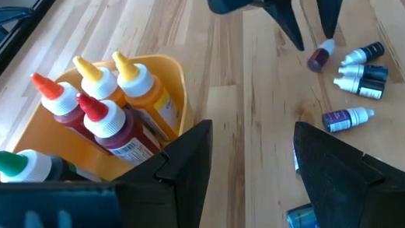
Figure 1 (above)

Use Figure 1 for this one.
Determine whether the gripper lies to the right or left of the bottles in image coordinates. left
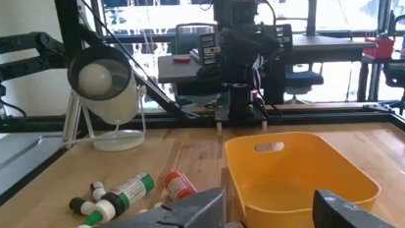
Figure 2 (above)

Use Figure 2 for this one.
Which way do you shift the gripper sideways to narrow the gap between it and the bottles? left
